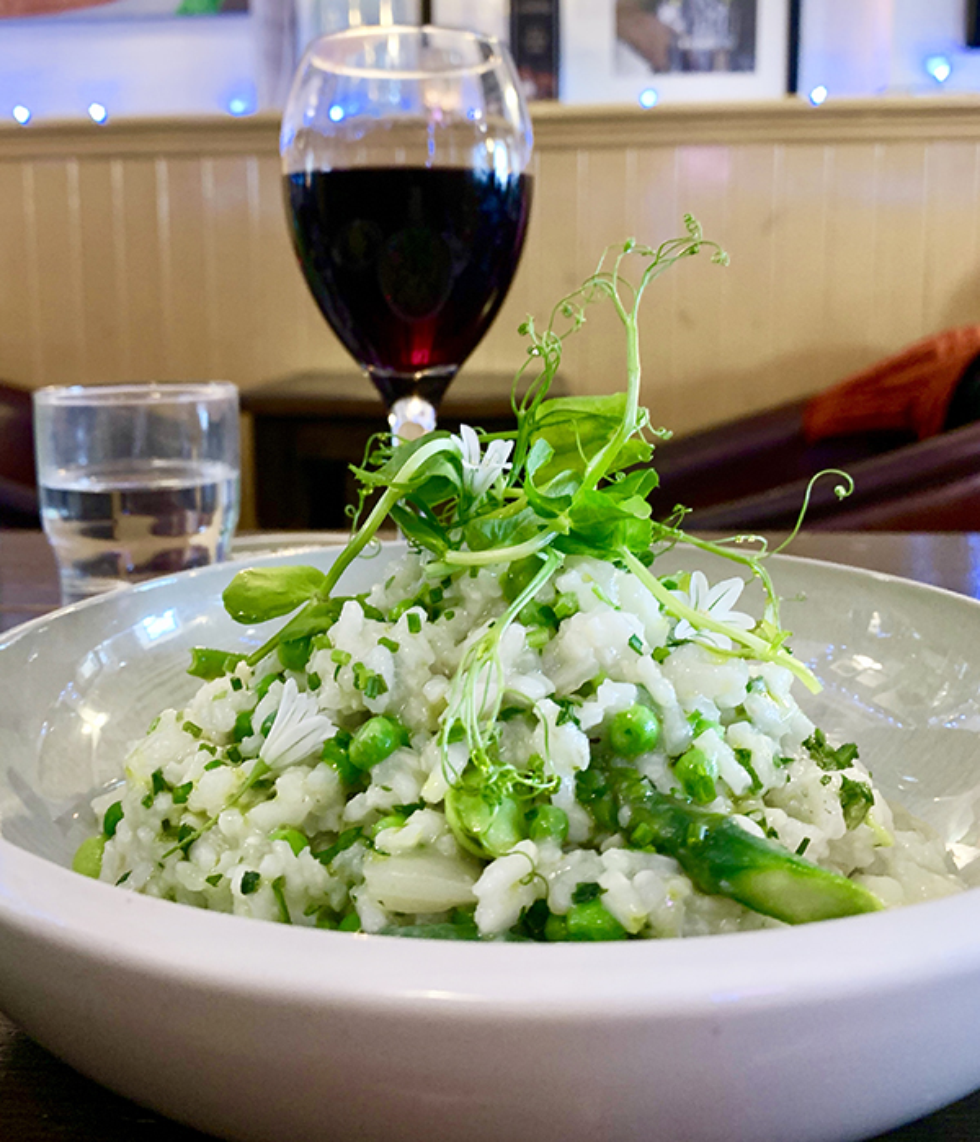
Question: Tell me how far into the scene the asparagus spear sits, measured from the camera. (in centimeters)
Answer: approx. 30.9 cm

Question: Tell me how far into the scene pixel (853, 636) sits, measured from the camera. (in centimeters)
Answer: approx. 47.1 cm

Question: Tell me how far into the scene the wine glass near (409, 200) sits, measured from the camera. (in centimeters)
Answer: approx. 53.7 cm

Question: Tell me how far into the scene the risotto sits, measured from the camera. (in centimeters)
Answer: approx. 34.3 cm

